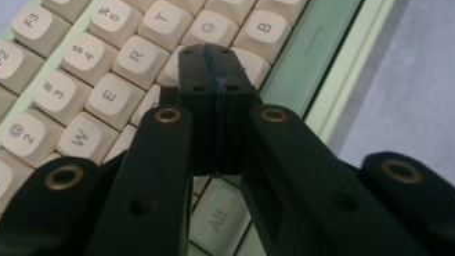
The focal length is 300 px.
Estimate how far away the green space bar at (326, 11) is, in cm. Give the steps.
Physical span ≈ 1.7 cm
Endpoints: (309, 3), (349, 24)
Span in pixels = √((349 − 309)² + (24 − 3)²) = 45 px
Depth = focal length × physical span / span in pixels = 300 × 1.7 / 45 = 11.3 cm
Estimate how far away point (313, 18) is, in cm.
11.4
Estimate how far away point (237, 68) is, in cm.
9.1
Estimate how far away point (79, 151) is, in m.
0.108
